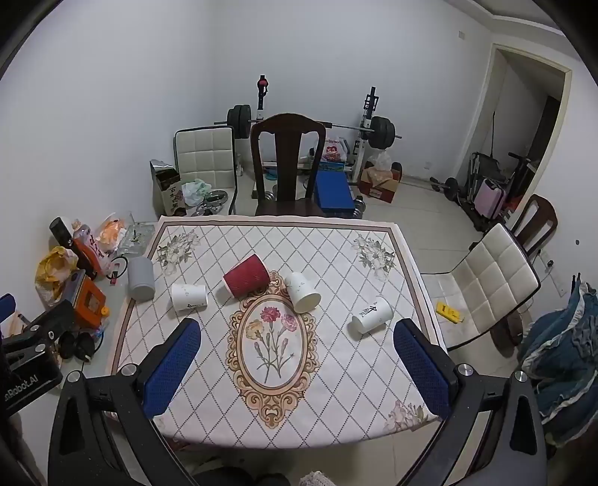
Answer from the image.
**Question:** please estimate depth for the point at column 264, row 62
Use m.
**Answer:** roughly 1.544 metres

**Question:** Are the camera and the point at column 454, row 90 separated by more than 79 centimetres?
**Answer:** yes

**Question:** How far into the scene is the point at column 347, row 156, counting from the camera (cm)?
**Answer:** roughly 222.8 centimetres

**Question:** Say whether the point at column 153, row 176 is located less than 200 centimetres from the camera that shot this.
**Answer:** yes

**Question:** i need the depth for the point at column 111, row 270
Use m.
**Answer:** roughly 0.589 metres

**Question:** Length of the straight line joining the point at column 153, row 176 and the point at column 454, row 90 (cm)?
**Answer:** roughly 302.1 centimetres

